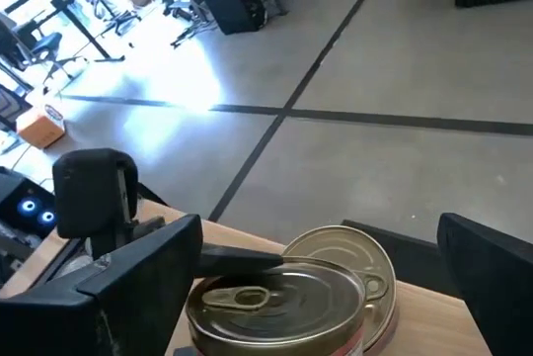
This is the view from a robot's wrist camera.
Which way should you move, and how far in each direction, so you point directly at the round can at (284, 311) (m)? left 0.017, then down 0.061
How much more forward travel do the fingers need to be level with the round can at (284, 311) (m)? Leave out the unit. 0.028
